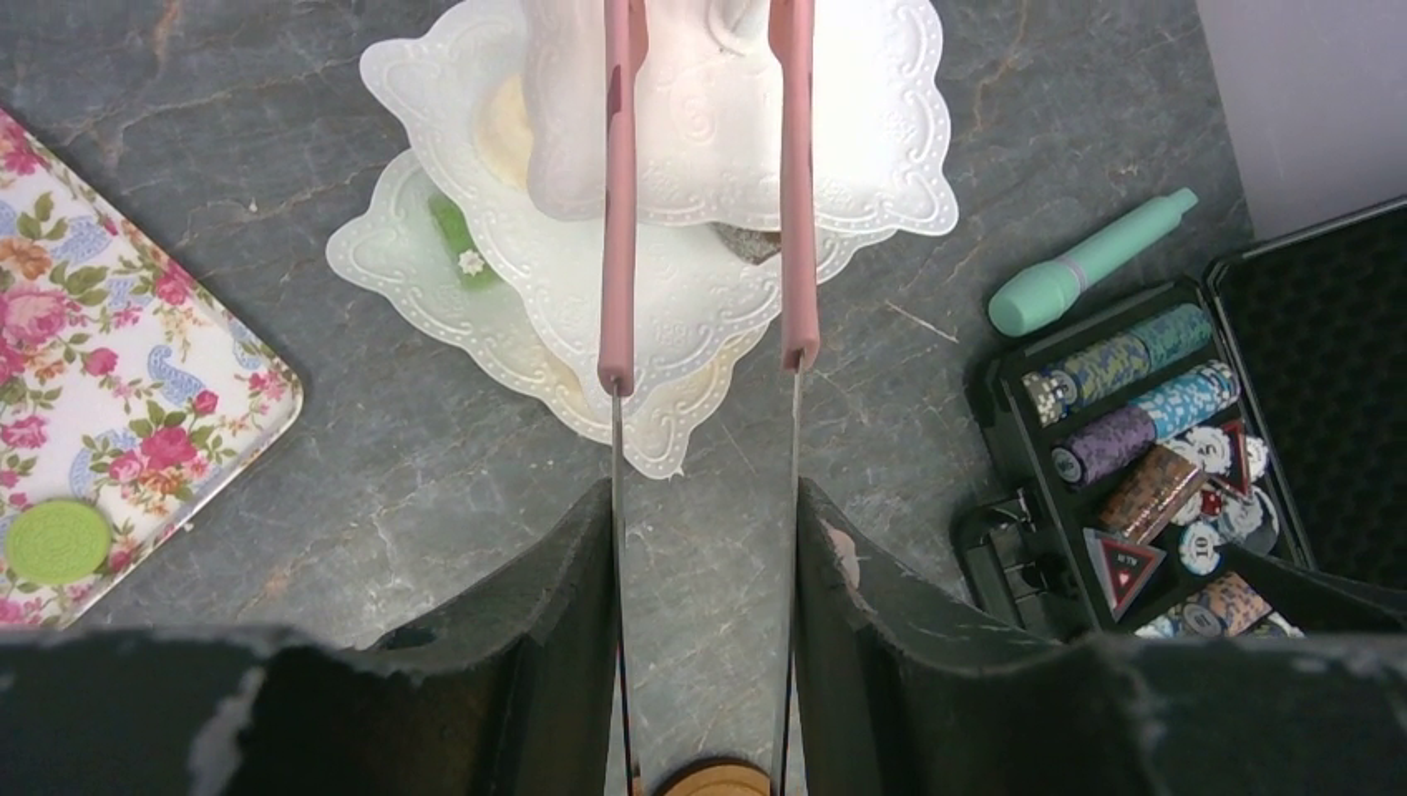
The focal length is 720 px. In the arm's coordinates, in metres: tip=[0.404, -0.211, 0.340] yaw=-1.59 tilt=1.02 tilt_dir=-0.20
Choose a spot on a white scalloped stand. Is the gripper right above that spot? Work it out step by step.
White scalloped stand: pixel (389, 256)
Going straight down, the gripper lands at: (566, 483)
Gap right in the picture ≈ -0.108 m
Gap up in the picture ≈ 0.135 m
Picture right, in the arm's axes = (cos(yaw), sin(yaw)) = (cos(-1.59), sin(-1.59)) = (-0.019, -1.000)
Picture up, in the arm's axes = (-sin(yaw), cos(yaw)) = (1.000, -0.019)
Move = gap right × picture right + gap up × picture up = -0.108 × (-0.019, -1.000) + 0.135 × (1.000, -0.019) = (0.137, 0.105) m
New position = tip + move = (0.404, -0.211) + (0.137, 0.105) = (0.541, -0.106) m
Distance to move = √(0.137² + 0.105²) = 0.173 m
Lined up (within 0.02 m)? 0.173 ≥ 0.02, so no
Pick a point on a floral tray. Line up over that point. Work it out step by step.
Floral tray: pixel (148, 393)
Going straight down, the gripper lands at: (566, 483)
Gap right in the picture ≈ -0.230 m
Gap up in the picture ≈ 0.051 m
Picture right, in the arm's axes = (cos(yaw), sin(yaw)) = (cos(-1.59), sin(-1.59)) = (-0.019, -1.000)
Picture up, in the arm's axes = (-sin(yaw), cos(yaw)) = (1.000, -0.019)
Move = gap right × picture right + gap up × picture up = -0.230 × (-0.019, -1.000) + 0.051 × (1.000, -0.019) = (0.055, 0.229) m
New position = tip + move = (0.404, -0.211) + (0.055, 0.229) = (0.459, 0.018) m
Distance to move = √(0.055² + 0.229²) = 0.236 m
Lined up before the move (within 0.02 m)? 0.236 ≥ 0.02, so no
